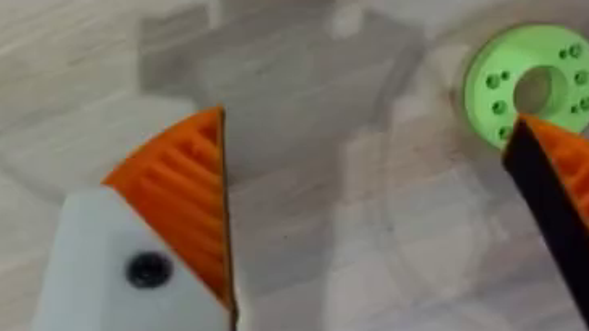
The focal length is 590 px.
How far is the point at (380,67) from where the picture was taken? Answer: Around 417 mm.
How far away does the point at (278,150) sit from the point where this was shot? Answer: Around 416 mm.
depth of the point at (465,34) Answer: Around 423 mm.
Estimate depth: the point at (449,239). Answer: Around 449 mm.
